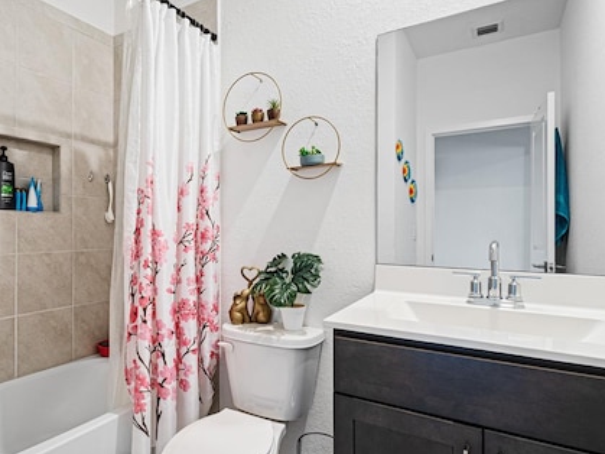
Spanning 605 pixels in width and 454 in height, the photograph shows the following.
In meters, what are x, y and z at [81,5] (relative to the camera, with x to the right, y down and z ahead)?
(-1.28, -1.29, 2.27)

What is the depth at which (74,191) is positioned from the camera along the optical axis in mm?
2195

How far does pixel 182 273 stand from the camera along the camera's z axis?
1.79 m

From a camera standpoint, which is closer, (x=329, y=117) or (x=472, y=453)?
(x=472, y=453)

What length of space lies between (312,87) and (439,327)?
3.80 ft

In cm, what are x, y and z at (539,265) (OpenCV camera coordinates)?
(77, 12, 155)

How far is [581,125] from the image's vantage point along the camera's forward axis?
150 centimetres

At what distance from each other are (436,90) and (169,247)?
1.22 meters

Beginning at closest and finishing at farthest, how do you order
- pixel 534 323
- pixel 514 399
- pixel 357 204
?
pixel 514 399, pixel 534 323, pixel 357 204

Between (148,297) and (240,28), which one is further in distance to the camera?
(240,28)

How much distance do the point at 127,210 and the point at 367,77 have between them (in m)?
1.11

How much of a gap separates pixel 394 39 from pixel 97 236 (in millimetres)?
1874

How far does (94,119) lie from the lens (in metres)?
2.34

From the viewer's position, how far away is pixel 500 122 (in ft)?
5.23

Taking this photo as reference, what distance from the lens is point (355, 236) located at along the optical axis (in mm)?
1808

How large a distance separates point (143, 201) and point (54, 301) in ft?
3.22

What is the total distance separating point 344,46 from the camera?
1815 millimetres

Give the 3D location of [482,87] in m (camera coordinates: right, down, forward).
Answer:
(0.64, -0.50, 1.62)

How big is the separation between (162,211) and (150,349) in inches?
21.4

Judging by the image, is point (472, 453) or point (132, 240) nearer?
point (472, 453)

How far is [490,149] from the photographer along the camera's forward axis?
1613mm

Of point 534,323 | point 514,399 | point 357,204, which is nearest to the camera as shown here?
point 514,399

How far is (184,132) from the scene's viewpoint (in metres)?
1.81
